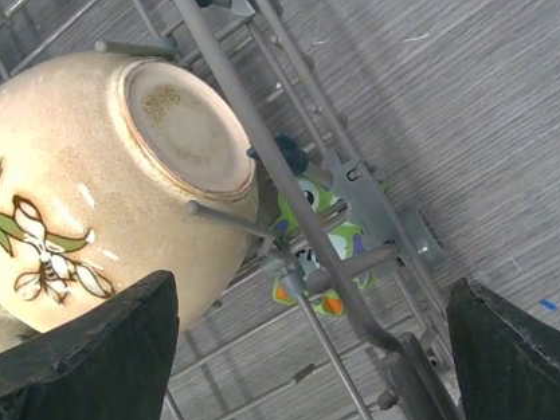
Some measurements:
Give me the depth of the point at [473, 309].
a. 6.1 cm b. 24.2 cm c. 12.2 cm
c
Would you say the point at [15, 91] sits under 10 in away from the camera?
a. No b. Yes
b
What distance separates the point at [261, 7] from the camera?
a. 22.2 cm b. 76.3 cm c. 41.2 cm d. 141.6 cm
a
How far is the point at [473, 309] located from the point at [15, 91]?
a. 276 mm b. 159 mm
b
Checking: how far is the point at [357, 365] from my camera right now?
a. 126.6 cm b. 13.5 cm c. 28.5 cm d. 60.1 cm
c
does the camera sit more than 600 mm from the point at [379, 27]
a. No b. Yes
a
